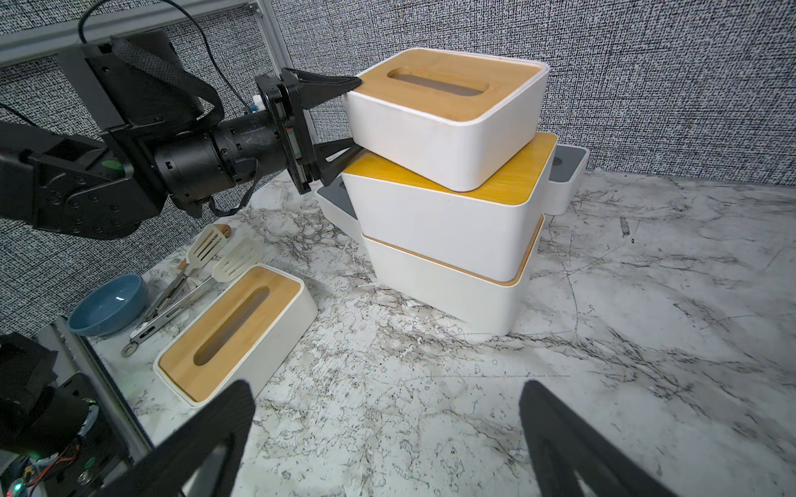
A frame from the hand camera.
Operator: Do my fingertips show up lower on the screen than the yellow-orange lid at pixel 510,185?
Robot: Yes
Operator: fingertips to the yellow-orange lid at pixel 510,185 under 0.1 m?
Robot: No
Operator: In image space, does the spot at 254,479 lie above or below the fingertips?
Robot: Below
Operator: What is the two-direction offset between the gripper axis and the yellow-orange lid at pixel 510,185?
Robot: Right: 0.105 m / up: 0.020 m
